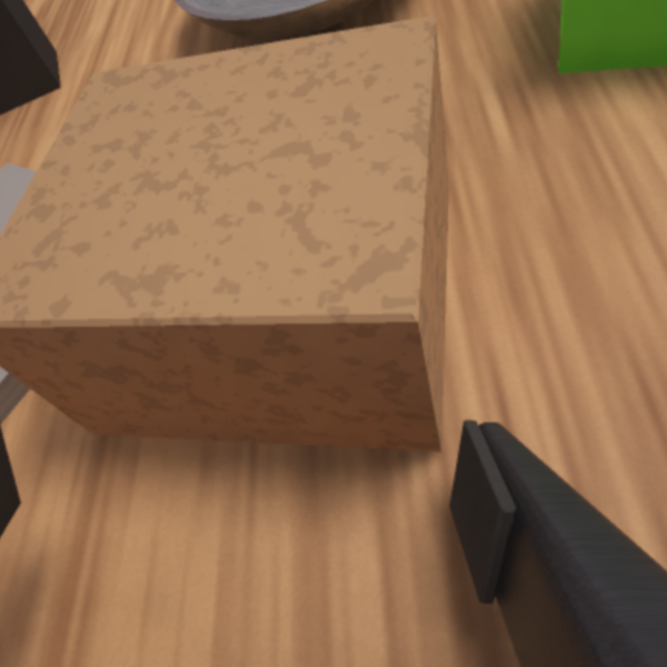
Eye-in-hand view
the box at (x=237, y=248) depth value - 8.8 cm
the spot at (x=28, y=496) vs the spot at (x=153, y=364) depth delta - 3.1 cm
lens-to-spot at (x=63, y=387) distance - 10.9 cm
camera-nearest of the spot at (x=2, y=25) and the spot at (x=74, y=498) - the spot at (x=74, y=498)
range to the spot at (x=365, y=516) - 10.8 cm
distance camera to the spot at (x=236, y=542) - 11.1 cm
